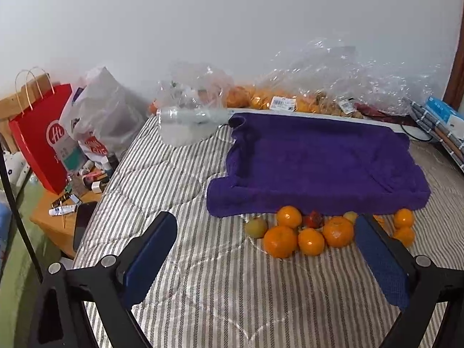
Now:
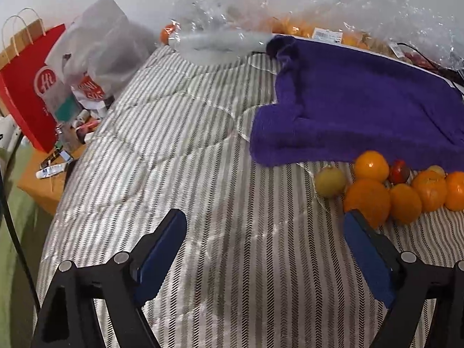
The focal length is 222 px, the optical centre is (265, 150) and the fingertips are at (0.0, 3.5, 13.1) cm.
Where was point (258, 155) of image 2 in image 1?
[212, 210]
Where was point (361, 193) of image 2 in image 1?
[272, 236]
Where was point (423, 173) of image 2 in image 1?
[335, 218]
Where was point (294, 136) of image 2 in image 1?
[235, 198]
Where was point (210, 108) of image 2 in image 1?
[185, 175]
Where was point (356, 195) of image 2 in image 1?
[268, 238]
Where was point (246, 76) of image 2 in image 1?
[213, 148]
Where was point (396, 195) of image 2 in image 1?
[302, 237]
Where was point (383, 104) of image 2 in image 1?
[322, 163]
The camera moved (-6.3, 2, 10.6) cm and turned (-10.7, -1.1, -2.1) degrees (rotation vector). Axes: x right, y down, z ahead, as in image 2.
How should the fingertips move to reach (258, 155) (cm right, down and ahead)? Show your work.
Match in image 1: (212, 210)
Lens distortion: too large to triangulate
Depth ≈ 19.2 cm
Right of the camera = (x − centre x) × depth ÷ focal length = (258 − 265) × 19.2 ÷ 222 = -0.6 cm
Down from the camera = (y − centre y) × depth ÷ focal length = (155 − 150) × 19.2 ÷ 222 = 0.4 cm
Offset = (right, down, depth) − fingertips = (-0.6, 0.4, 19.2) − (0.0, 3.5, 13.1) = (-0.6, -3.1, 6.1) cm
Between the fingers? no
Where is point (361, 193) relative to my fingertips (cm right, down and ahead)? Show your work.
Match in image 1: (272, 236)
Lens distortion: too large to triangulate
Depth ≈ 15.4 cm
Right of the camera ≈ 7.2 cm
Down from the camera ≈ 3.2 cm
Offset = (right, down, depth) − fingertips = (7.2, 3.2, 15.4) − (0.0, 3.5, 13.1) = (7.2, -0.3, 2.3) cm
Between the fingers? no
